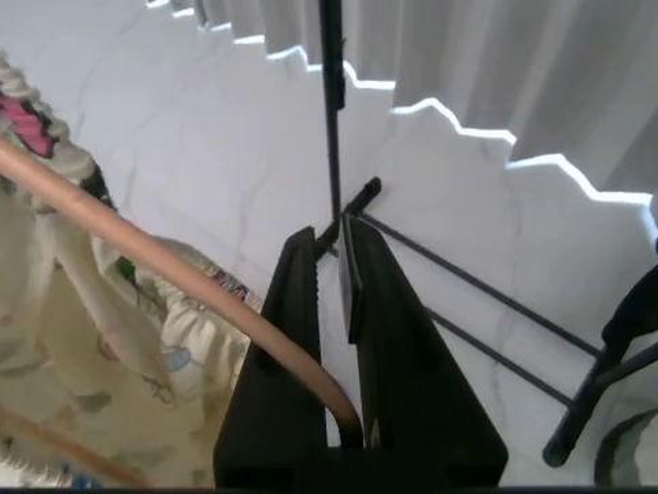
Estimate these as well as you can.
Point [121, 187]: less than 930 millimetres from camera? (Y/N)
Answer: N
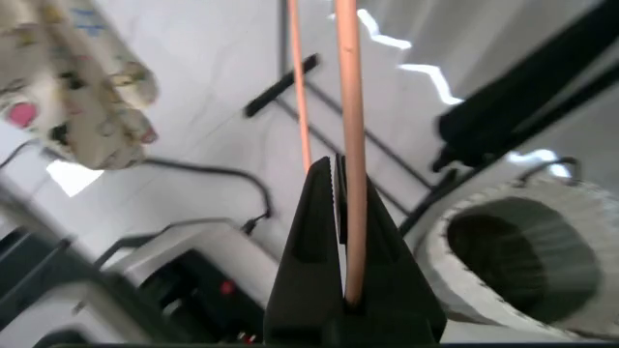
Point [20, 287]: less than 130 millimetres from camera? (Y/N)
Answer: N
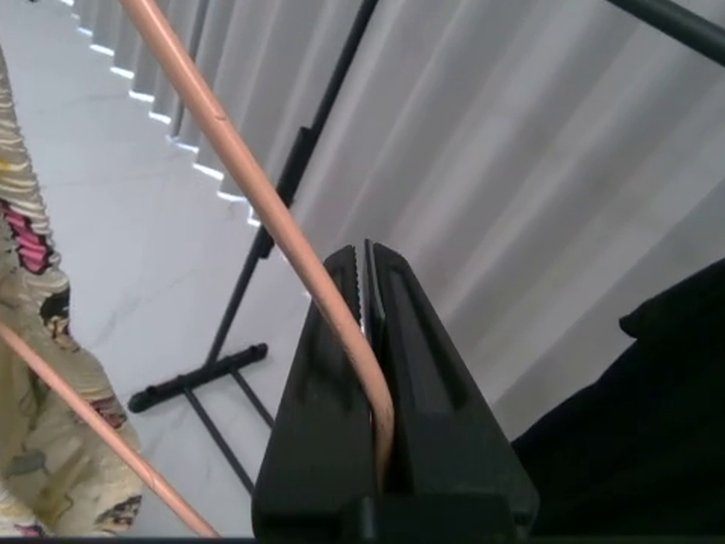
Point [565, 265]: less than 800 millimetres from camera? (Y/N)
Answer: N
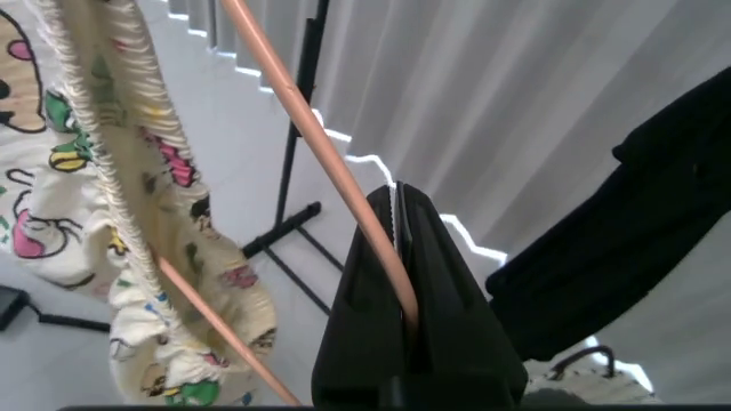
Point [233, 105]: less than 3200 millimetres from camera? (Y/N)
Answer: Y
